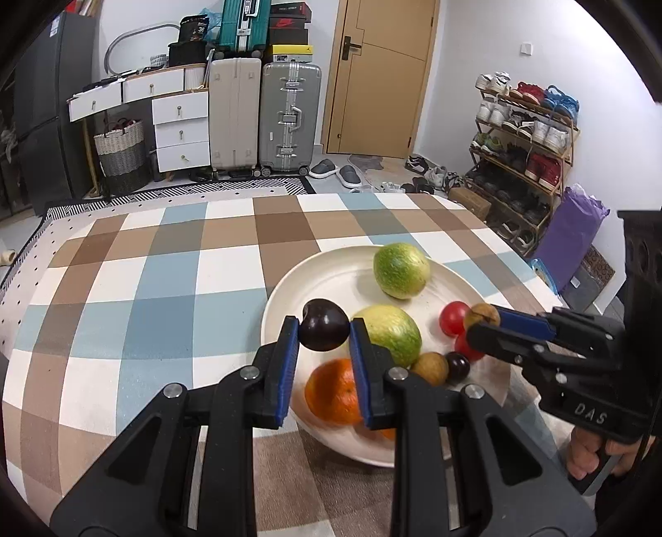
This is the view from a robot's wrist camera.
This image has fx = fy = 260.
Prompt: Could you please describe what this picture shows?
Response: Two black grippers reach over a plate of colourful round fruit on a checked tablecloth, with suitcases, a wooden door and a shoe rack in the background.

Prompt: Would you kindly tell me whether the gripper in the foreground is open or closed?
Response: It is partly open, with its two fingers held apart.

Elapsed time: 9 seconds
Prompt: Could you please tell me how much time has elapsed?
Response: 9 seconds

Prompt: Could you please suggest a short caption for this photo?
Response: Grippers at a fruit plate

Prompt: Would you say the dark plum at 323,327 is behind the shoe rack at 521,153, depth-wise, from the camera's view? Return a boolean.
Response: false

